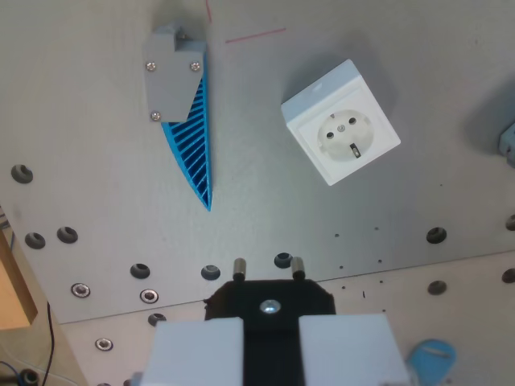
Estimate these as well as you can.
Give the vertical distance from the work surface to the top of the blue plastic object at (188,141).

roughly 1.3 inches

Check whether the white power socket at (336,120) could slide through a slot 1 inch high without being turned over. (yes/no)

no

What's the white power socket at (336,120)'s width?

roughly 2.3 inches

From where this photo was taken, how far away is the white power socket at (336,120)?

roughly 13.9 inches

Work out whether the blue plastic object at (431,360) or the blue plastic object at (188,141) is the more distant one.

the blue plastic object at (431,360)

